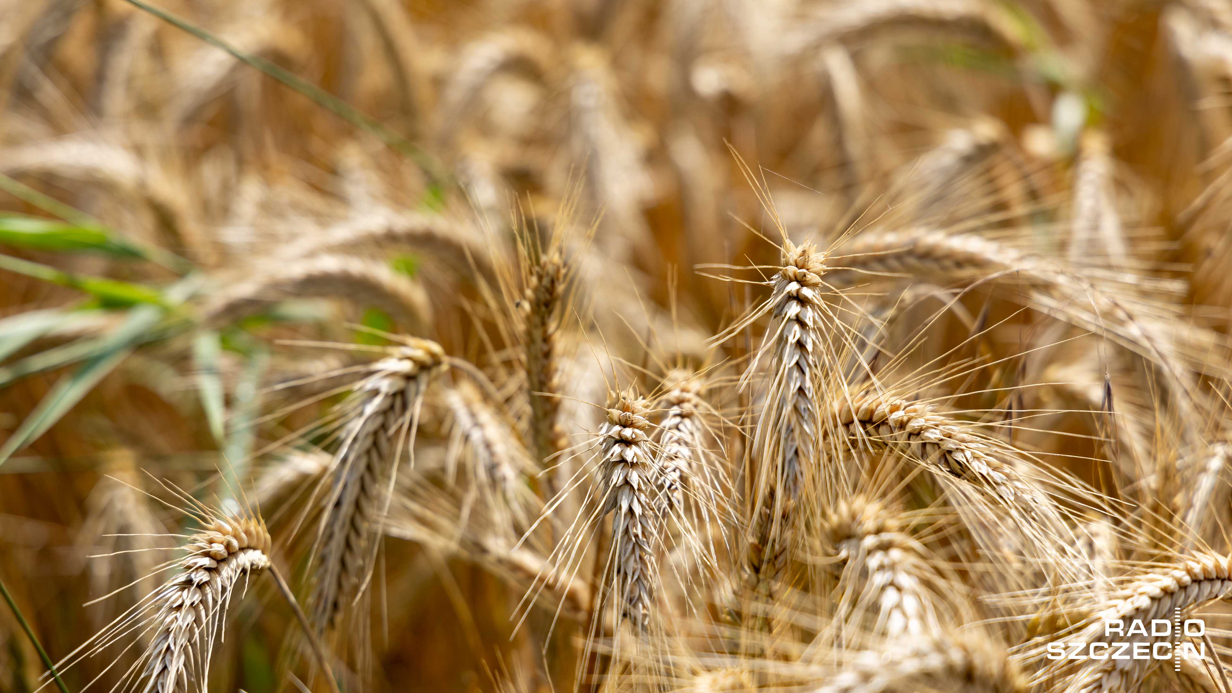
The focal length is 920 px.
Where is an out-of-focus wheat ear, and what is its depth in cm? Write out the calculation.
Location: (1041, 294)
Edge pixels: (860, 235), (1226, 364)
Span in the image = sqrt((1226 - 860)^2 + (364 - 235)^2) = 388 px
True span: about 12.0 cm
Depth = focal length * true span / span in the image = 920 * 12.0 / 388 = 28.5 cm
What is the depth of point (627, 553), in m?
0.212
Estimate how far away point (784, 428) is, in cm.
21.1
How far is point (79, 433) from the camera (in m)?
0.434
